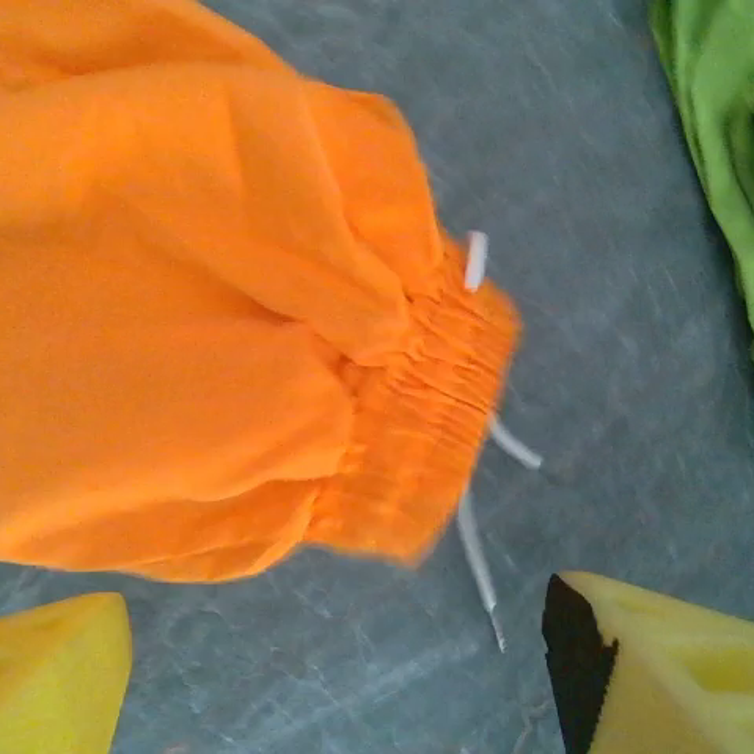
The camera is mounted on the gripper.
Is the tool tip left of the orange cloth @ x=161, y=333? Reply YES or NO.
NO
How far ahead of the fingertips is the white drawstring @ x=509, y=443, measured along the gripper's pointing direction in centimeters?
17.9 centimetres
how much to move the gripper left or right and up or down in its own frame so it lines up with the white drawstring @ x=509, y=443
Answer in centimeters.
right 8.2 centimetres / down 8.1 centimetres
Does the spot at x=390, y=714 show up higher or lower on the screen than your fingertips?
lower
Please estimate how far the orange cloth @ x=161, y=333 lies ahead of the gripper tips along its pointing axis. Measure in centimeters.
12.8 centimetres
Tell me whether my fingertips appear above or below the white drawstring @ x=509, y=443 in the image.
below
